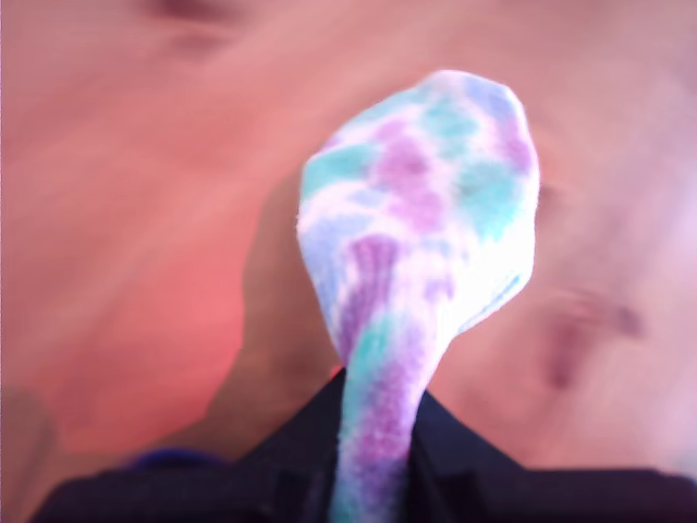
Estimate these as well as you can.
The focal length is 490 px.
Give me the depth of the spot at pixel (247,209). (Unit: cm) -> 16
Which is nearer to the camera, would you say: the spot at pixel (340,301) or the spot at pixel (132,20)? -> spot at pixel (340,301)
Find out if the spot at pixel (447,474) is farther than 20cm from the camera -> no
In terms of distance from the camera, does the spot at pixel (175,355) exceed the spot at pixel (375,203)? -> yes
